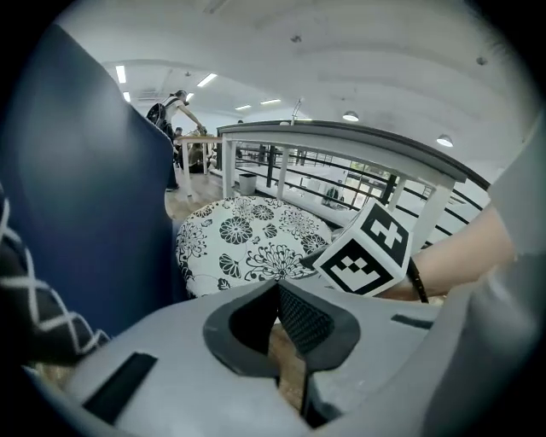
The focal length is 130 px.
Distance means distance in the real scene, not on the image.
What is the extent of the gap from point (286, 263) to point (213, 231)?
0.177 meters

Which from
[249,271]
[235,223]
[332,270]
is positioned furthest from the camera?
[235,223]

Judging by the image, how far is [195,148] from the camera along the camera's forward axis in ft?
8.441

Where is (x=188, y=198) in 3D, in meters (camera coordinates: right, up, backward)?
(-1.099, 0.245, -1.480)

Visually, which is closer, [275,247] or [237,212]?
[275,247]

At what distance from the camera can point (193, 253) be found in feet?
0.675

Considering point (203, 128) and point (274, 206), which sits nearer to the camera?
point (274, 206)

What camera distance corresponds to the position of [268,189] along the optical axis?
5.865 ft

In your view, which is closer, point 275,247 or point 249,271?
point 249,271

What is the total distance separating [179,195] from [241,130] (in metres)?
1.478

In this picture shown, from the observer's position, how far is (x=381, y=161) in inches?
12.16

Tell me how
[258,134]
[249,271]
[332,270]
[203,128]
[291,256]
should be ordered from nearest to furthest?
[332,270] < [249,271] < [291,256] < [258,134] < [203,128]

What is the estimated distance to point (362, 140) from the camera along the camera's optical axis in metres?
0.314

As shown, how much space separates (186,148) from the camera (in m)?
1.252

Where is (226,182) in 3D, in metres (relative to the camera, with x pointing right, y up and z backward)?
(-0.350, 0.263, -0.913)

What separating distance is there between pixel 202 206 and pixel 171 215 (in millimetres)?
354

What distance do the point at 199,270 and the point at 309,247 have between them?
24.0cm

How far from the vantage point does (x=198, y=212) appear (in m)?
0.318

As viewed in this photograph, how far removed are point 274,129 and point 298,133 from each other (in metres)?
0.119

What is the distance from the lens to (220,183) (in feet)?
7.022

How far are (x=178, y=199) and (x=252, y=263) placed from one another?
1.720 meters

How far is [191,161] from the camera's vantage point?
8.320ft

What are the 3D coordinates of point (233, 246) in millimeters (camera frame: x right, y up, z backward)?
(-85, -61, -263)
